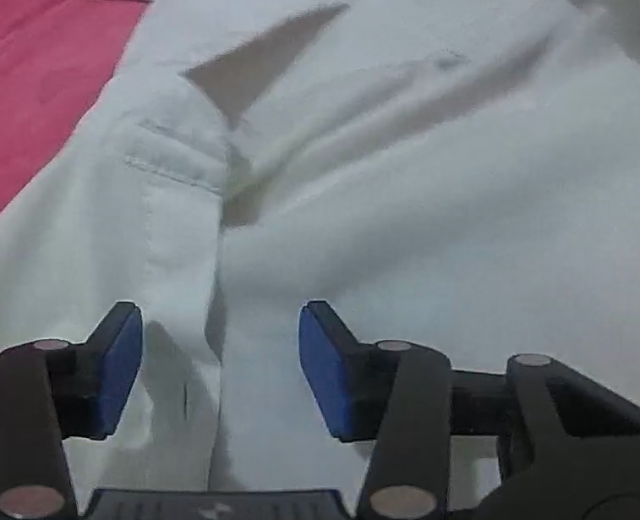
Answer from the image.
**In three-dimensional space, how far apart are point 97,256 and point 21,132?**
Roughly 104 millimeters in a straight line.

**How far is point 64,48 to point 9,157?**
Roughly 60 millimeters.

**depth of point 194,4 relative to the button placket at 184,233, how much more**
Depth difference is 26 millimeters.

